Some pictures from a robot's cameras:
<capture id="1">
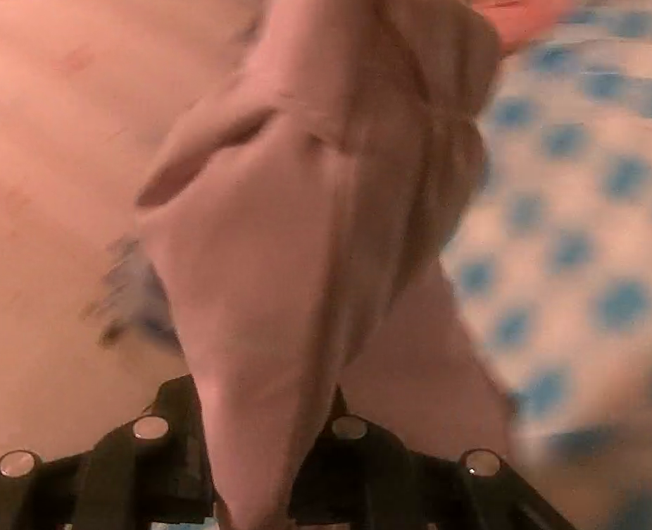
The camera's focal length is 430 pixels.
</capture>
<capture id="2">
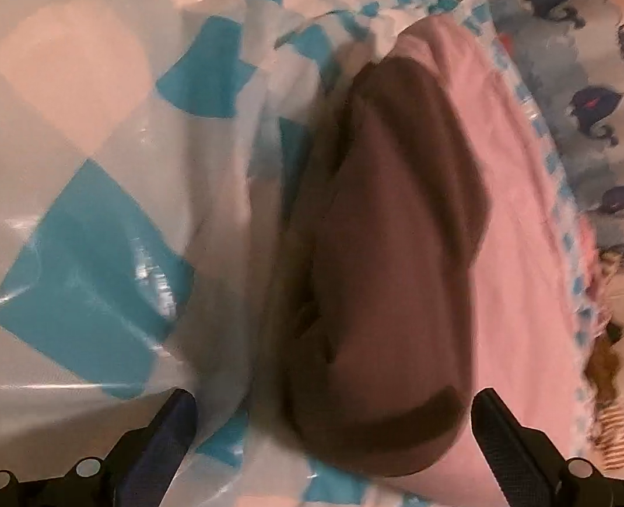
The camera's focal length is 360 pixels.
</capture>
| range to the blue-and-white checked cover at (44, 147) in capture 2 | 2.9 in. |
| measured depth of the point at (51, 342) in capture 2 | 2.9 in. |
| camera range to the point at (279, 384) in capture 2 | 5.0 in. |
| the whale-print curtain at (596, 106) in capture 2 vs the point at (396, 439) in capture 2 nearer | The point at (396, 439) in capture 2. |
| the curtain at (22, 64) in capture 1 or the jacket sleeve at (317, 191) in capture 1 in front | The jacket sleeve. |
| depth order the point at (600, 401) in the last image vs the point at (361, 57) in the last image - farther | The point at (600, 401) in the last image. |
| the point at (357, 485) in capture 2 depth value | 5.7 in. |
